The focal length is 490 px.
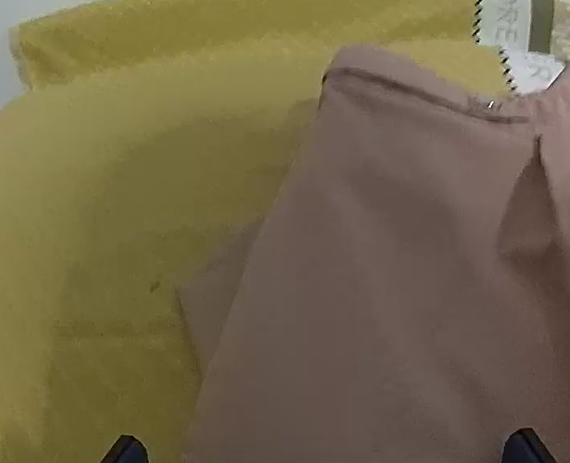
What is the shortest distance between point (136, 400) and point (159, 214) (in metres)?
0.102

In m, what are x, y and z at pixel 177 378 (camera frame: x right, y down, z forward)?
(-0.039, 0.052, 0.168)

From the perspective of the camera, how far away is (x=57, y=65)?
1.358 ft

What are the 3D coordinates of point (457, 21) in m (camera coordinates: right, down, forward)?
(0.140, -0.182, 0.368)

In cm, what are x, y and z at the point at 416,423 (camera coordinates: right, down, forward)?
(3.1, 4.4, 10.5)

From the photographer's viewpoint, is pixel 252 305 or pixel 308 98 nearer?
pixel 252 305

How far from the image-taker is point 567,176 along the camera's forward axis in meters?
0.157

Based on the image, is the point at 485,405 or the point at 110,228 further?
the point at 110,228

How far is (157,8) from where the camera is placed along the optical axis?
1.260 feet

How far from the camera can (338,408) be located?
110 millimetres

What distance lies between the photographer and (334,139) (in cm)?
17.9

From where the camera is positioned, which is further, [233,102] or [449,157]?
[233,102]

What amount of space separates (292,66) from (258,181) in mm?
152

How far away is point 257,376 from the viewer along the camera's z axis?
120mm

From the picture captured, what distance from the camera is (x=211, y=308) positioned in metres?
0.186

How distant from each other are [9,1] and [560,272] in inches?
19.41

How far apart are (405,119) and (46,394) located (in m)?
0.176

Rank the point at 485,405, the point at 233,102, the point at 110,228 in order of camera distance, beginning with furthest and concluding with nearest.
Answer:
1. the point at 233,102
2. the point at 110,228
3. the point at 485,405

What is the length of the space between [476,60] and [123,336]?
292 mm

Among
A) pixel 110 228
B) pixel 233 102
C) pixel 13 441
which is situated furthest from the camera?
pixel 233 102

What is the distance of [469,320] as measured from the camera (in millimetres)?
123

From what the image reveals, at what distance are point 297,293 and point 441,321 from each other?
4.0cm

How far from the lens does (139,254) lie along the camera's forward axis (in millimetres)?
218
